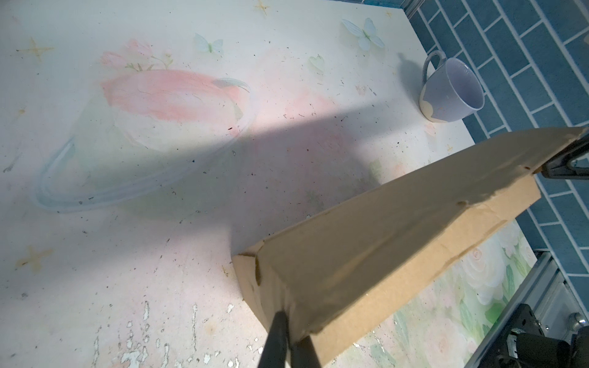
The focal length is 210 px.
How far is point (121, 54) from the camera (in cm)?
26.7
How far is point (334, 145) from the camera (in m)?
0.358
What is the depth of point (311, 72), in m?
0.385
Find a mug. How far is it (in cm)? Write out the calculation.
Pixel: (452, 92)
Endpoints: (423, 84), (483, 93)
Span in pixels = √((483 - 423)² + (93 - 84)²) = 61 px
Actual span ≈ 12.5 cm
Depth = focal length · actual span / span in pixels = 210 · 12.5 / 61 = 43.0 cm
